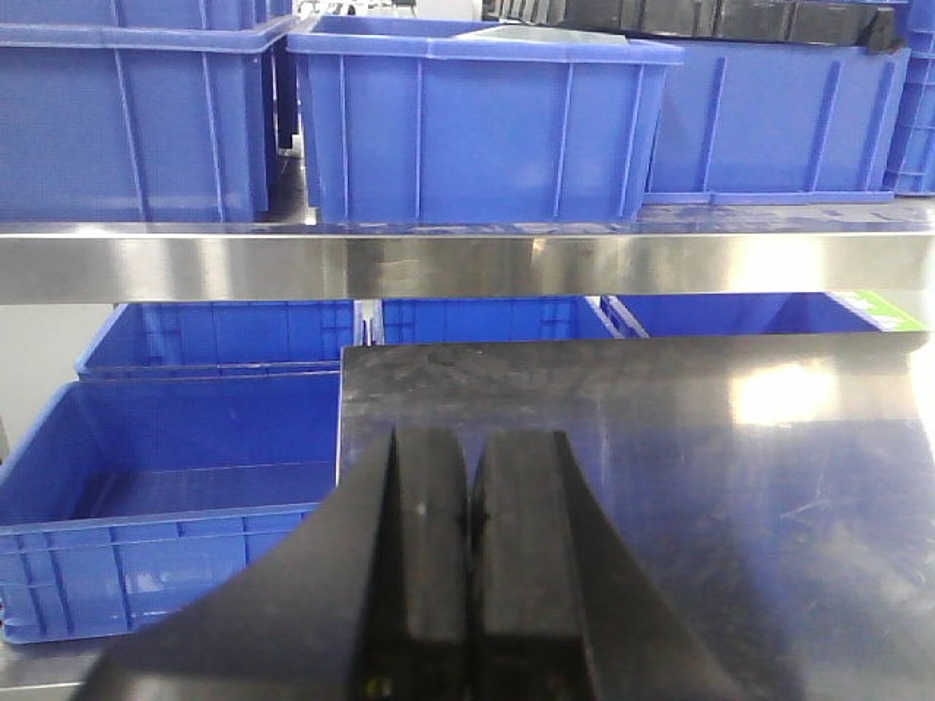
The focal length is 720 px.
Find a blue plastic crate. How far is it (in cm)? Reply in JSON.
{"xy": [436, 127], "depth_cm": 64.0}
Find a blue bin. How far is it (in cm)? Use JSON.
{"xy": [148, 488], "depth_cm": 108.9}
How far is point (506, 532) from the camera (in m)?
0.091
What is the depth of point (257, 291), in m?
0.610
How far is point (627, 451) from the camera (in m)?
0.508
